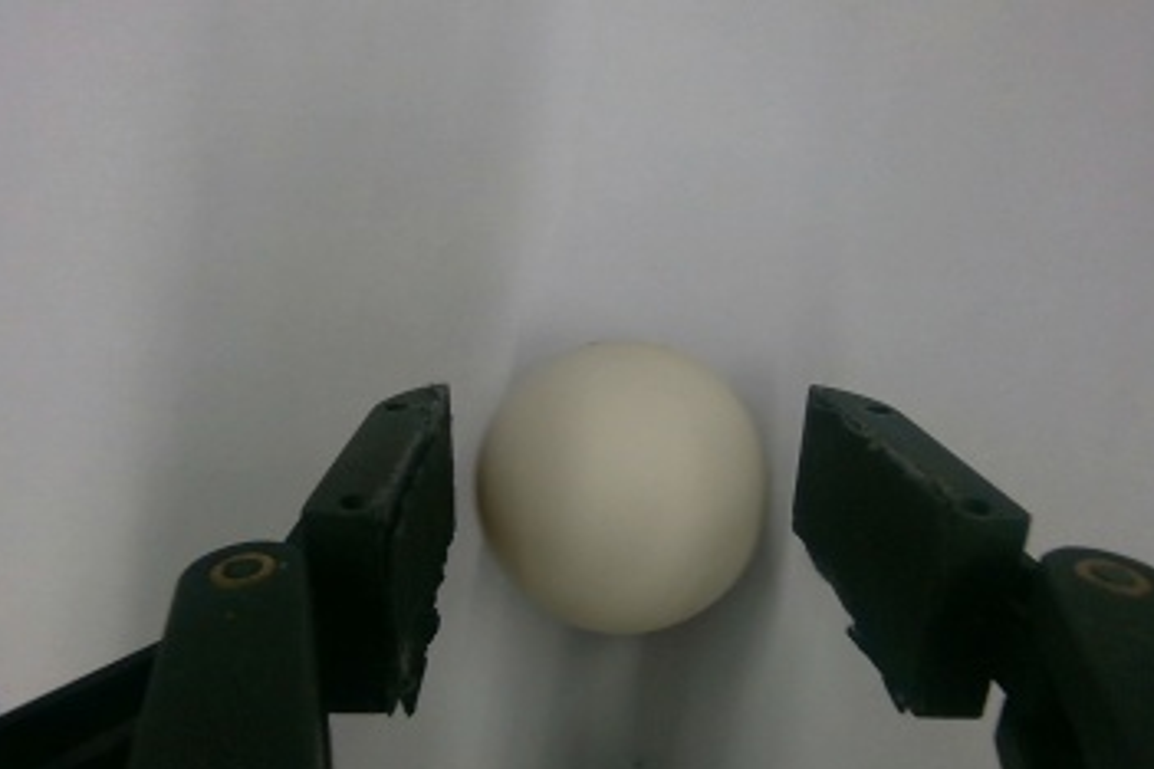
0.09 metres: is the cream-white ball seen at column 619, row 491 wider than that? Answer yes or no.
No.
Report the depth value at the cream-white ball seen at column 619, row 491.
About 0.089 metres.
